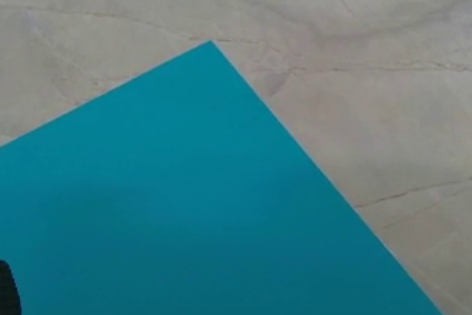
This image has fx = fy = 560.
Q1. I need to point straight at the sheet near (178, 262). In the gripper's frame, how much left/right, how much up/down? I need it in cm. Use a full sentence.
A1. Aligning the claw with the sheet near (178, 262) in gripper coordinates takes 2.8 centimeters to the left and 3.6 centimeters down.

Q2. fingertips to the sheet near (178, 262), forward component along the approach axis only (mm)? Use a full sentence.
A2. Moving straight along its axis, the tool tip reaches the level of the sheet near (178, 262) after 43 millimeters.

